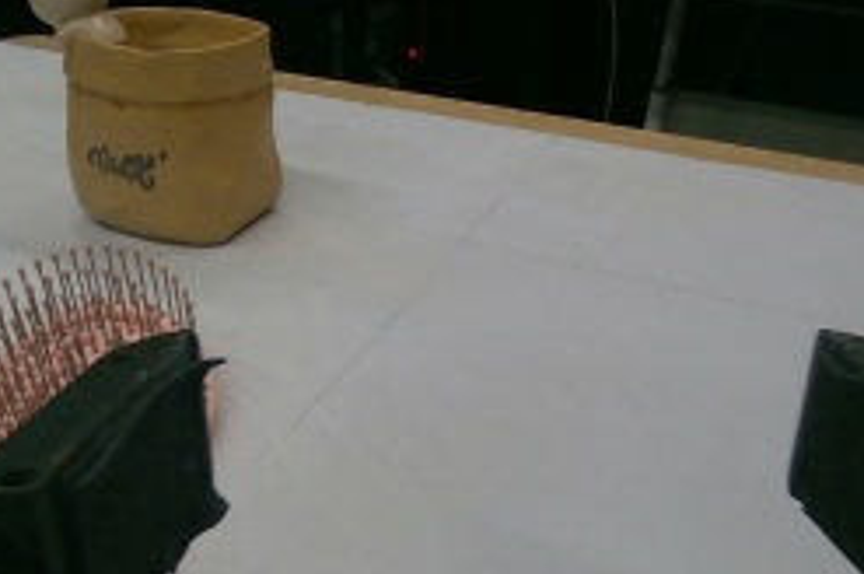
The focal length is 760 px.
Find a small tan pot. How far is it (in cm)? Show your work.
Location: (176, 162)
Endpoints: (67, 130), (269, 122)
Apparent size = sqrt((269 - 67)^2 + (130 - 122)^2) = 202 px
Physical size: about 7.7 cm
Depth = focal length * physical size / apparent size = 760 * 7.7 / 202 = 29.0 cm
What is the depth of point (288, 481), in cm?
19.9
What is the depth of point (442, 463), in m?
0.207
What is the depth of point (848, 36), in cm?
148.4
